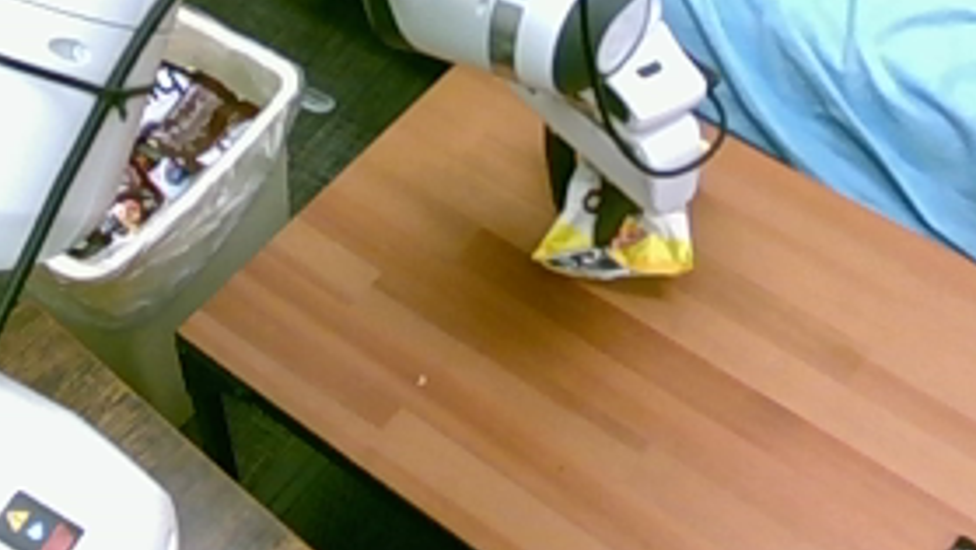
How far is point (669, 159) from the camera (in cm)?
97.2
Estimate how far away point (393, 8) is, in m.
0.91
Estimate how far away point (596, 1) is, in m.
0.86
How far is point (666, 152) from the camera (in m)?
0.97
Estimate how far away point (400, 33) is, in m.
0.92
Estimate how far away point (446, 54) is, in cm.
91.6
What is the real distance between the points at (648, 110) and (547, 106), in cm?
14.4
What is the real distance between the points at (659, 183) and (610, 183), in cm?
8.0
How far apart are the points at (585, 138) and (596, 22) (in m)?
0.21
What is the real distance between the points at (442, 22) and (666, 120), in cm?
18.9
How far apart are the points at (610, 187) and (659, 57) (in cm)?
12.7
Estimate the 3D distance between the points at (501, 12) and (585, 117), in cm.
19.3
